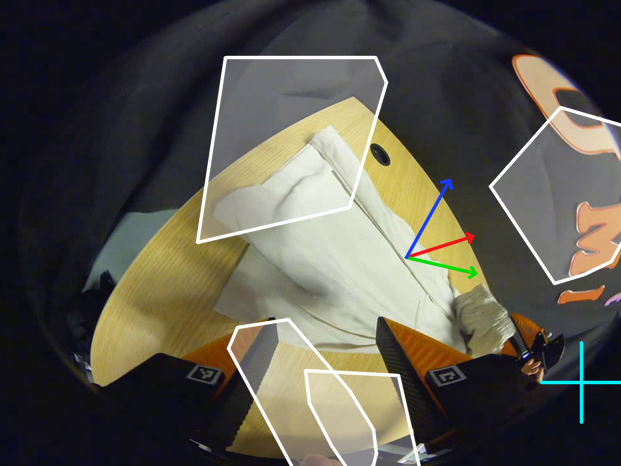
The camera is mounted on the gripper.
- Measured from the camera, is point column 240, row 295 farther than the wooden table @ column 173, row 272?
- Yep.
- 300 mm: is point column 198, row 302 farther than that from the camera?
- Nope.
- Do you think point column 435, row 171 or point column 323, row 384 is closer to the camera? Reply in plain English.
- The closer one is point column 323, row 384.
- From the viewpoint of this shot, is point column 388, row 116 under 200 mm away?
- Nope.
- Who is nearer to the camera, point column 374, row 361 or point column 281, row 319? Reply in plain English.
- The nearer one is point column 281, row 319.
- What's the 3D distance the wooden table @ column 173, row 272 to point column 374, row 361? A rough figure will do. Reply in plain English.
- roughly 264 mm
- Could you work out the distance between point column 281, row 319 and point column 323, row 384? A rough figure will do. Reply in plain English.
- Somewhere around 110 mm.
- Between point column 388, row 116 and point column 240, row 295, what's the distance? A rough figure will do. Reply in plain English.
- Roughly 499 mm in a straight line.
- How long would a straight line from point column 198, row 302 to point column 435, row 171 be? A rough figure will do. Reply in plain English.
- It's about 569 mm.
